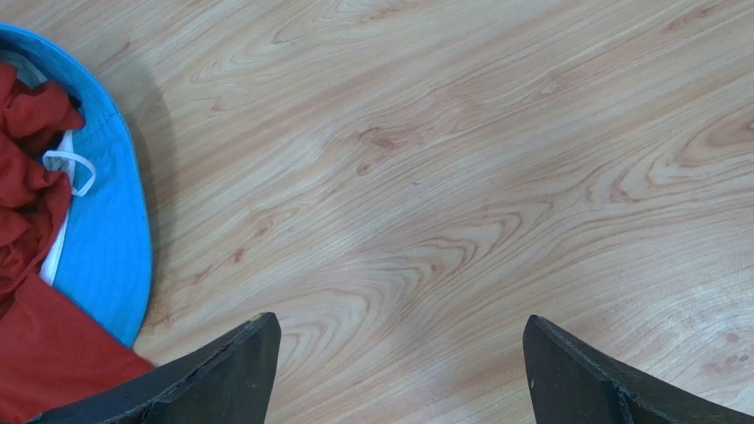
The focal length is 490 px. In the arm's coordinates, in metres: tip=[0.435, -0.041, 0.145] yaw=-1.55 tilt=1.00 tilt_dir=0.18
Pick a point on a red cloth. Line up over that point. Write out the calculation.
Red cloth: pixel (19, 355)
Going straight down, the gripper lands at: (457, 327)
Offset right in the image ≈ -0.247 m
Offset up in the image ≈ -0.019 m
Image right, in the arm's axes = (cos(yaw), sin(yaw)) = (cos(-1.55), sin(-1.55)) = (0.021, -1.000)
Image up, in the arm's axes = (-sin(yaw), cos(yaw)) = (1.000, 0.021)
Move = offset right × image right + offset up × image up = -0.247 × (0.021, -1.000) + (-0.019) × (1.000, 0.021) = (-0.024, 0.247) m
Target = tip + move = (0.435, -0.041) + (-0.024, 0.247) = (0.411, 0.206) m
Length of the move = √((-0.024)² + 0.247²) = 0.248 m
Already lined up (within 0.02 m)? 0.248 ≥ 0.02, so no
